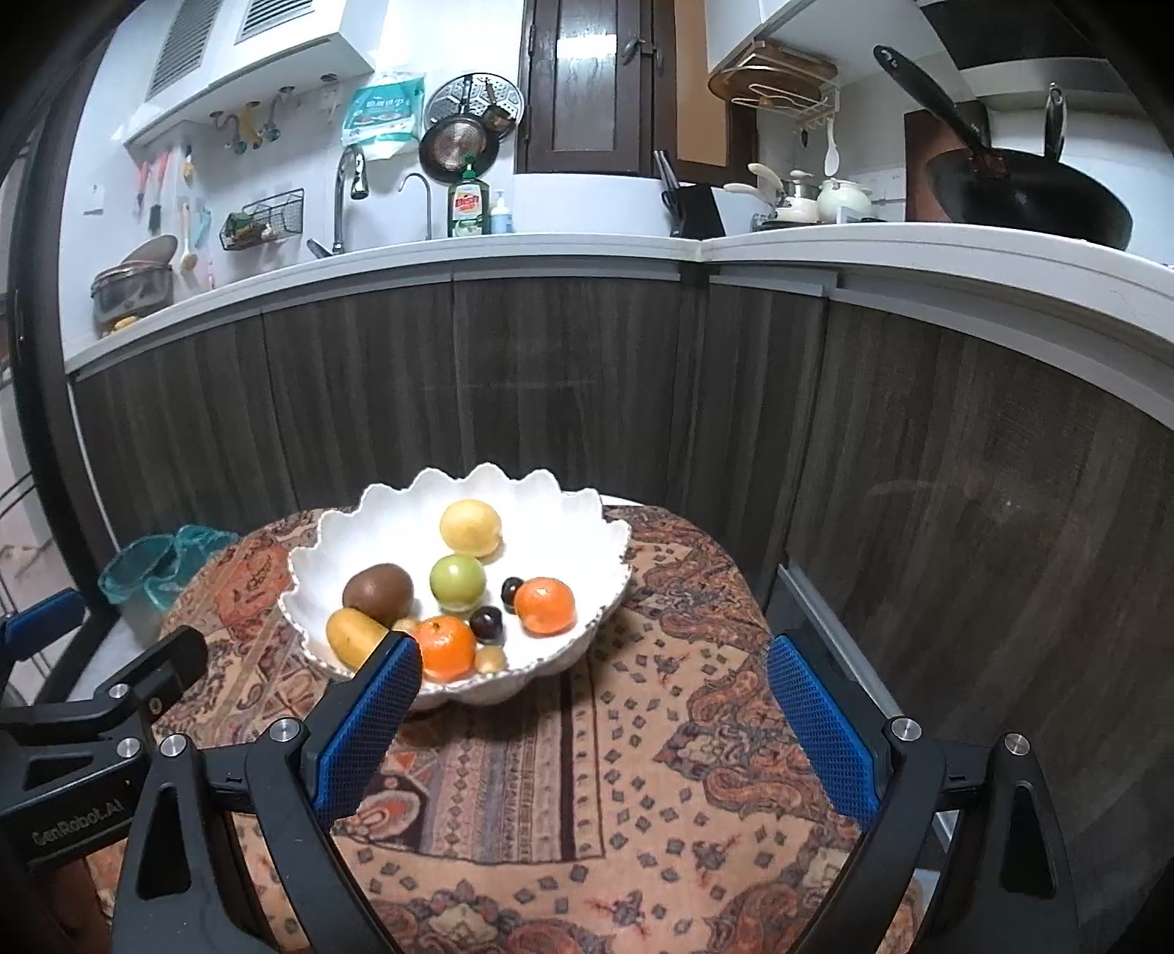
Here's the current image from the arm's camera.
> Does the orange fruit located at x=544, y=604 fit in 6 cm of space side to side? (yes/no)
Yes
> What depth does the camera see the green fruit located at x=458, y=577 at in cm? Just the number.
34.0
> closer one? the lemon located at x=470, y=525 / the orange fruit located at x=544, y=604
orange fruit
